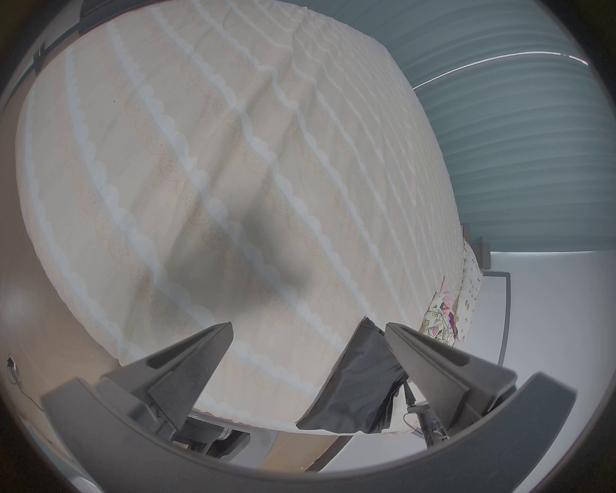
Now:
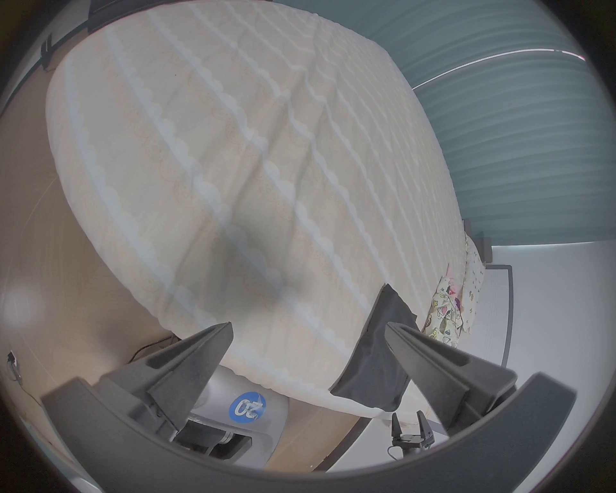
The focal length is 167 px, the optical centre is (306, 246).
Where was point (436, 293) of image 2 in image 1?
[428, 312]
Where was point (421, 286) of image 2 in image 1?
[411, 308]
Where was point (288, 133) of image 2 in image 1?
[240, 156]
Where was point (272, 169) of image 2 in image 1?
[216, 208]
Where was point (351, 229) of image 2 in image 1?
[322, 266]
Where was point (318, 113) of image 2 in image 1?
[285, 124]
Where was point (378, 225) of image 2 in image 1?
[359, 255]
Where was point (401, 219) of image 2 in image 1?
[390, 241]
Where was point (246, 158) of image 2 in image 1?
[183, 199]
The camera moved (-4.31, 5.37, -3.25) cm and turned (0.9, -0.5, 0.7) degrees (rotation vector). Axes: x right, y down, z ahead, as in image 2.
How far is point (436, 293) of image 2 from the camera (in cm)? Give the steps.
Match in image 1: (428, 312)
Lens distortion: too large to triangulate
Depth ~ 48.1 cm
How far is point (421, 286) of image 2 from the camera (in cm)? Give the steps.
Match in image 1: (411, 308)
Lens distortion: too large to triangulate
Depth ~ 40.8 cm
